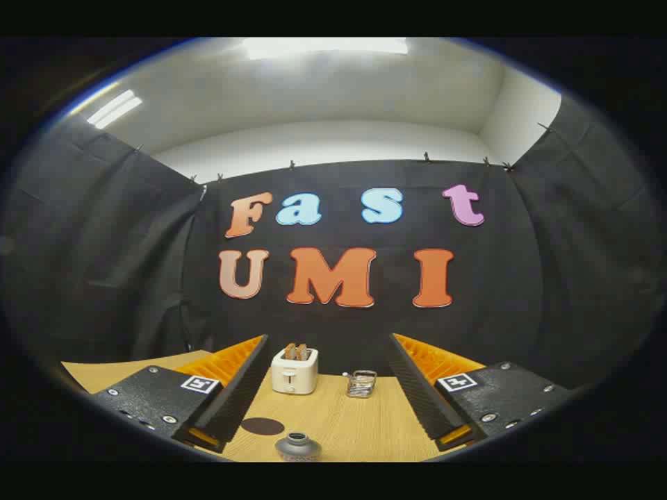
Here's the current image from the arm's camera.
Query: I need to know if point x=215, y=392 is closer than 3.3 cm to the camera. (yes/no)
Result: no
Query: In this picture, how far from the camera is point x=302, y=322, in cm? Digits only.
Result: 102.8
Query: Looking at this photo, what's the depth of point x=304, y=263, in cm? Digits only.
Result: 110.2
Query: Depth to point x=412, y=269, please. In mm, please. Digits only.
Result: 978
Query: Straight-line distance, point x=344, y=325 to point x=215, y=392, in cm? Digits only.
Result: 98.0
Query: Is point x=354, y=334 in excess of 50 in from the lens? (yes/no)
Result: no
